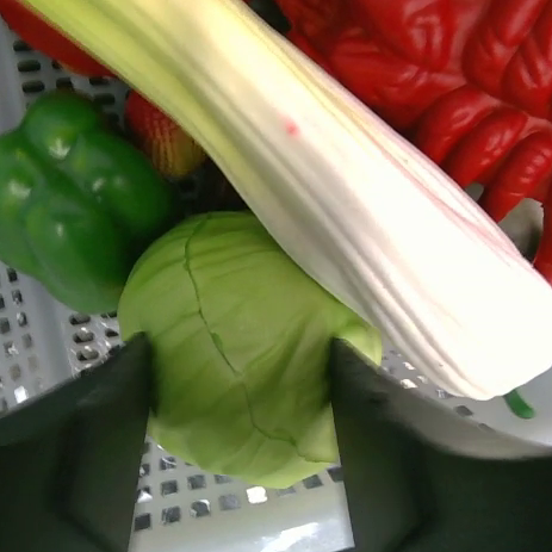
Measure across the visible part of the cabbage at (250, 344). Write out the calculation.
True span ≈ 6.4 cm
Edge pixels: (159, 444), (311, 280)
Span in the image = √((311 - 159)² + (444 - 280)²) = 224 px
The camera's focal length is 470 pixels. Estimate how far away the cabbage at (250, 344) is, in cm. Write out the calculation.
Distance = focal length × true span / span in the image = 470 × 6.4 / 224 = 13.4 cm
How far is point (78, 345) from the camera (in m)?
0.236
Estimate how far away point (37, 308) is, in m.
0.229
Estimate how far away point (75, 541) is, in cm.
7.9
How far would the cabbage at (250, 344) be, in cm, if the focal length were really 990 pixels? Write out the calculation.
Distance = focal length × true span / span in the image = 990 × 6.4 / 224 = 28.3 cm
